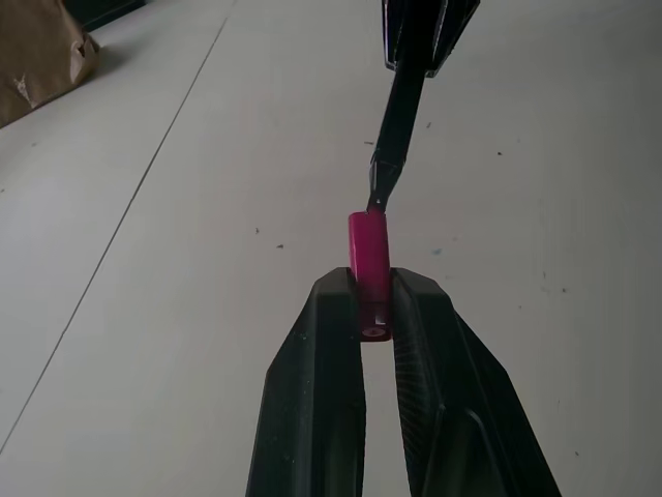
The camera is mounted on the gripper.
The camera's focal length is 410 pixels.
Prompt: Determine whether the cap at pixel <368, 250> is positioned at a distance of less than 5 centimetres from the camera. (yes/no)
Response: No

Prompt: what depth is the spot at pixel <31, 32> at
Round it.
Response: ~34 centimetres

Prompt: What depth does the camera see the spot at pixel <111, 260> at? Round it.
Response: ~21 centimetres

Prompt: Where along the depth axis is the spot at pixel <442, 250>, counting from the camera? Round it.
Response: ~16 centimetres

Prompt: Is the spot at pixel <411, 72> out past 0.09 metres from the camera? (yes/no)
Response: Yes

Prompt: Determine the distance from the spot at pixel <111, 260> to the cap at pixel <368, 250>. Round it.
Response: ~17 centimetres

